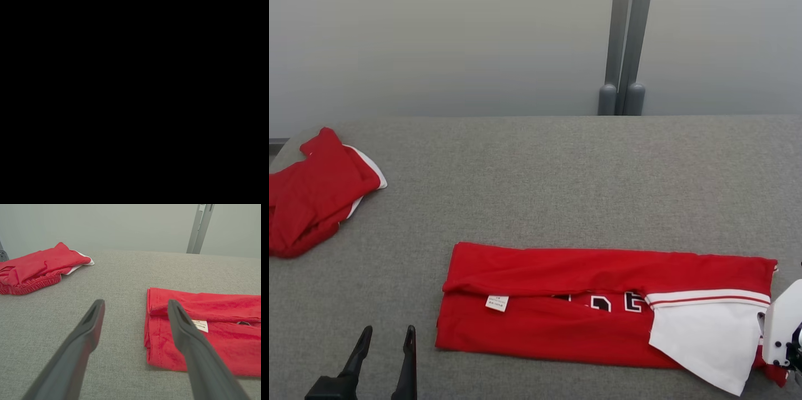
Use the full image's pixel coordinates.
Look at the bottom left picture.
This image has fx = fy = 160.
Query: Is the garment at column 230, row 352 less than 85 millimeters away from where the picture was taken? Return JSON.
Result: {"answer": false}
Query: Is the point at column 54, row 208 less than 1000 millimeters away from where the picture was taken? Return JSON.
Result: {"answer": true}
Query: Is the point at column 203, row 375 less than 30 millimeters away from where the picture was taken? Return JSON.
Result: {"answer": false}
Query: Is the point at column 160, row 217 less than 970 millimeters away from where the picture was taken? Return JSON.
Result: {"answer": true}
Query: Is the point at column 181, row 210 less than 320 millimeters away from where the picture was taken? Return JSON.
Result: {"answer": false}
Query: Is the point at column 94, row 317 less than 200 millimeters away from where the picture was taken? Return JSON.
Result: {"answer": true}
